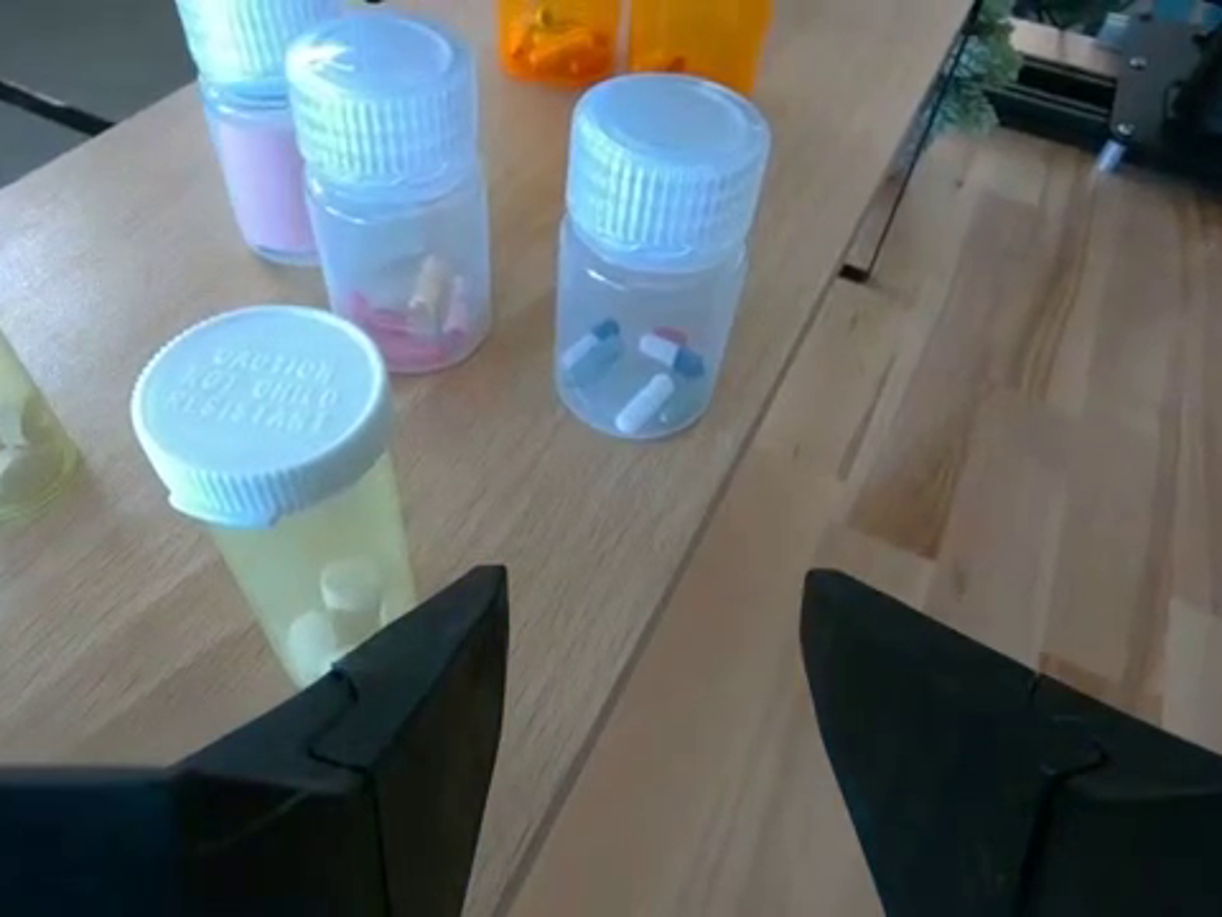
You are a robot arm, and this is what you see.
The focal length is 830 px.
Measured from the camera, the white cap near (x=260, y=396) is 0.089m away.
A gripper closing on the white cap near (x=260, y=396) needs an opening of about 0.026m.
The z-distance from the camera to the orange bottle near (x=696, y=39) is 0.234m.
